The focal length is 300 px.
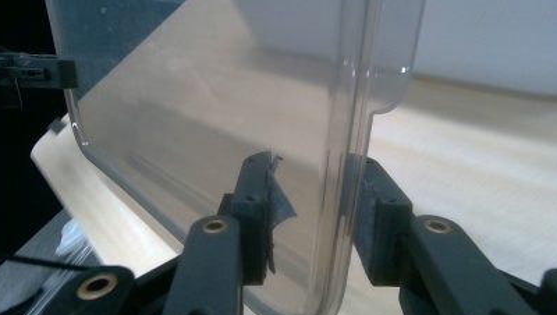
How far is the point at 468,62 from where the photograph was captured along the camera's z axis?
186mm

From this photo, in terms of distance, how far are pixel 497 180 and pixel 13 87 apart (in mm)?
351

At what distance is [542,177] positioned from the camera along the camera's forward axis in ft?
0.515

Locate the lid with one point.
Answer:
(215, 94)

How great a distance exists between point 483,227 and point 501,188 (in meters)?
0.025

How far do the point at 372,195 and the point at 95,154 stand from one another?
0.299m

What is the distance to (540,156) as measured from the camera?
16.3cm

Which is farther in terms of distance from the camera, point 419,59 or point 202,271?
point 419,59

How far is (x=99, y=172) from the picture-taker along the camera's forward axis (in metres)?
0.329

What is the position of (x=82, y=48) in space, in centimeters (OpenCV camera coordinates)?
(-15.5, -8.7, 23.8)

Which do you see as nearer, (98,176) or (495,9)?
(495,9)

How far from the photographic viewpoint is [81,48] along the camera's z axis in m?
0.239

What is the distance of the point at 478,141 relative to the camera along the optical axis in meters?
0.181

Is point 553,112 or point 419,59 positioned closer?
point 553,112

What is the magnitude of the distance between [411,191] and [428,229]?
0.122 metres

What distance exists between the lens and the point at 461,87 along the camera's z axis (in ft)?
0.677

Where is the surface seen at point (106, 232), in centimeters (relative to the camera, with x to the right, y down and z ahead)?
(-15.4, 6.7, 27.1)

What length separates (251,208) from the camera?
0.248 ft
